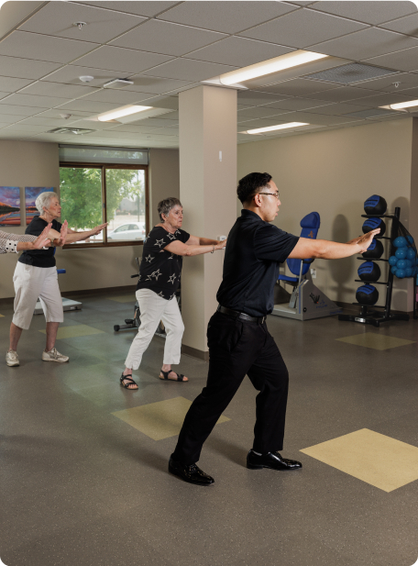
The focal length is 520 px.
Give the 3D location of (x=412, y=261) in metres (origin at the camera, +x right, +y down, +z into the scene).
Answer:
(2.65, -0.28, 6.82)

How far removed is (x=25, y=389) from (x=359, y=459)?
9.00 feet

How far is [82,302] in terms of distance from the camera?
877 centimetres

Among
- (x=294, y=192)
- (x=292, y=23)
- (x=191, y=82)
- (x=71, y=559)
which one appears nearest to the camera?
(x=71, y=559)

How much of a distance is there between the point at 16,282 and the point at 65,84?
1.94 m

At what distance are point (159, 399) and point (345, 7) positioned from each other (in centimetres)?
301

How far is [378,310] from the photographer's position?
7578 mm

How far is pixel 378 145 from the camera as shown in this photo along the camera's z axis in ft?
24.3

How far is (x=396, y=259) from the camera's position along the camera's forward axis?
22.2 feet

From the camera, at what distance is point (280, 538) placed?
7.59 feet

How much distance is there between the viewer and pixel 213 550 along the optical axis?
2227 millimetres

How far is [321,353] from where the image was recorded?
5.45 meters

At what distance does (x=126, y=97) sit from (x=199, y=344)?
8.93 feet

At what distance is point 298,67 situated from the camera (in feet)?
14.8

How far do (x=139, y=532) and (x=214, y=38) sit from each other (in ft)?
10.3

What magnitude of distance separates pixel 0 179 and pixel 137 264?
269cm

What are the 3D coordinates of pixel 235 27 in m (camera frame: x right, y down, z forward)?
(0.17, -1.69, 3.45)

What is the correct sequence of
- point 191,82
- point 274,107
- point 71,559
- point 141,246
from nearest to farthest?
point 71,559
point 191,82
point 274,107
point 141,246

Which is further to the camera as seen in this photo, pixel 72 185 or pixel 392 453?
pixel 72 185

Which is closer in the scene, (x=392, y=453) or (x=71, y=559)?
(x=71, y=559)

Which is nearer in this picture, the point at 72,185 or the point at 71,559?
the point at 71,559

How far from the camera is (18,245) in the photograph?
338cm

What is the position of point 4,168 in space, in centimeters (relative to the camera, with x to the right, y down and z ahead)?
(-336, -188, 856)
